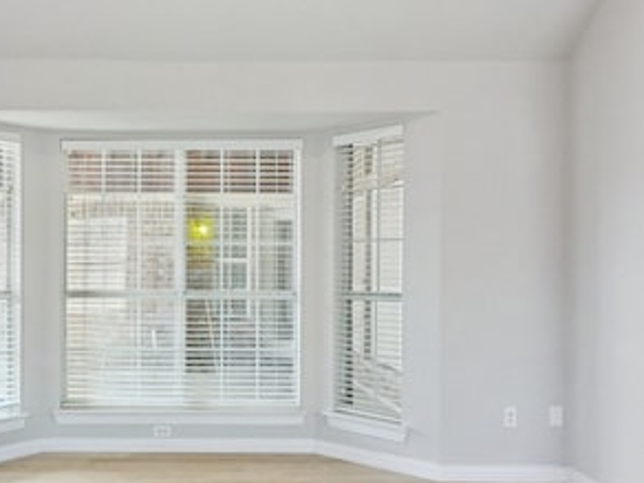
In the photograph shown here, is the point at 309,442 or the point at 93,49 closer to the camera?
the point at 93,49

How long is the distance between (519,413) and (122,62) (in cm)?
314

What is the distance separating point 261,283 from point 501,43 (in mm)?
2132

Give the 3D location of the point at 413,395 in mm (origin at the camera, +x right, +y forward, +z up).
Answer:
(544, 5268, -949)

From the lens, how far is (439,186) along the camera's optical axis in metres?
5.19

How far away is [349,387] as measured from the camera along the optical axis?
570 cm

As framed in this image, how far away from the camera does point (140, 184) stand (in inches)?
225

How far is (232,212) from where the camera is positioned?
230 inches

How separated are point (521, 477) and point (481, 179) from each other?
177 cm

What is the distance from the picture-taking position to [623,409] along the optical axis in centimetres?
464

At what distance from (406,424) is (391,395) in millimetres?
237

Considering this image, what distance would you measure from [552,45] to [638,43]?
70cm

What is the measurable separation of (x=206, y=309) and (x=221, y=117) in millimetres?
1381

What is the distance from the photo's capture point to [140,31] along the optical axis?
4740 mm

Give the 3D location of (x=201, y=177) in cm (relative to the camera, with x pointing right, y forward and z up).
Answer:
(-84, 580, 44)

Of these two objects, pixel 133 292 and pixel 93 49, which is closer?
pixel 93 49

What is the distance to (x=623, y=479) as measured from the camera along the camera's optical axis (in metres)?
4.60

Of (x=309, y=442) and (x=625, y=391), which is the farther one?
(x=309, y=442)

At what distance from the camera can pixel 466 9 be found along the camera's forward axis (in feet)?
16.0

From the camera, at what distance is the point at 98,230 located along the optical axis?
5681mm

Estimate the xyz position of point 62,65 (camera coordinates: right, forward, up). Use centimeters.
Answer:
(-153, 487, 105)
